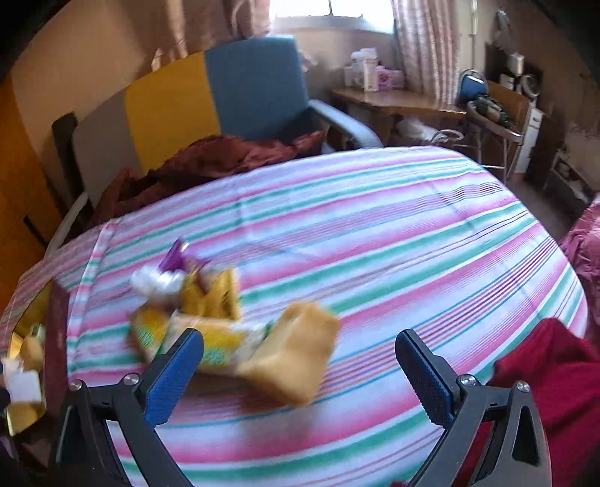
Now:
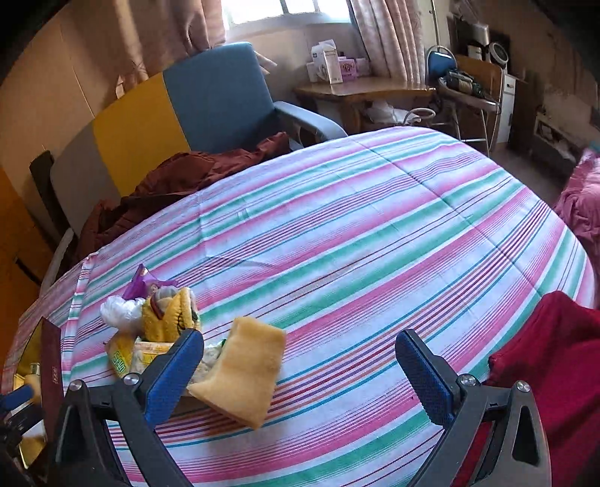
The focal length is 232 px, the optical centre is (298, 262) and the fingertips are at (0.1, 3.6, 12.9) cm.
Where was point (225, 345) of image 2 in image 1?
[279, 327]
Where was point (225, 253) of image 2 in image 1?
[267, 241]
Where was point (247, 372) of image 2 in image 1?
[306, 351]
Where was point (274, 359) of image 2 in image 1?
[328, 342]
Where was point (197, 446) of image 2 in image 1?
[228, 425]
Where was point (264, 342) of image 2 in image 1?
[321, 326]
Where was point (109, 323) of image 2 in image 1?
[138, 293]
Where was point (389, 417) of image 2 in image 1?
[415, 401]
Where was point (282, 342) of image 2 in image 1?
[336, 327]
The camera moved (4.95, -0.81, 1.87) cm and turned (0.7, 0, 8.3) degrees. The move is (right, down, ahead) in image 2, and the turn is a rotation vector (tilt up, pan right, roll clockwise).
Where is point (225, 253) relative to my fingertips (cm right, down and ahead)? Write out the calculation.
Same point in image 1: (267, 241)
Lens distortion: too large to triangulate
Depth: about 28.7 cm
Right of the camera: about -9.4 cm
Down from the camera: about -1.1 cm
Offset = (right, down, depth) - fingertips = (-9.4, -1.1, 28.7) - (0.1, 3.6, 12.9) = (-9.5, -4.7, 15.8) cm
Between the fingers? no
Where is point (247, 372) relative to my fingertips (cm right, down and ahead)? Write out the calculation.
Same point in image 1: (306, 351)
Lens distortion: too large to triangulate
Depth: about 13.7 cm
Right of the camera: about -3.3 cm
Down from the camera: about 7.2 cm
Offset = (right, down, depth) - fingertips = (-3.3, 7.2, 13.7) - (0.1, 3.6, 12.9) = (-3.4, 3.6, 0.8) cm
Between the fingers? no
